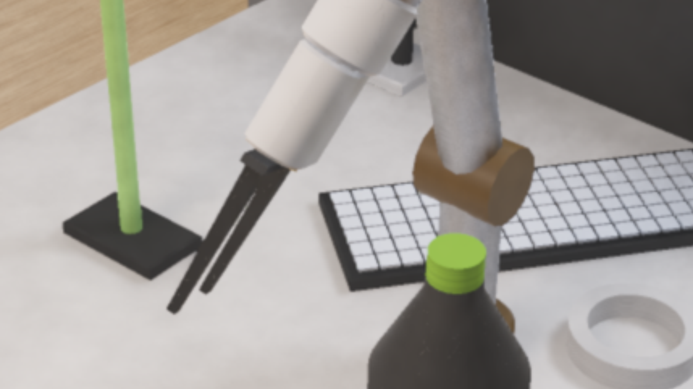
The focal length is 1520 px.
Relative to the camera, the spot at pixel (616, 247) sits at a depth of 1.28 m.
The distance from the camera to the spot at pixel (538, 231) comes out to 1.29 m.
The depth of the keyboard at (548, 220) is 1.30 m.
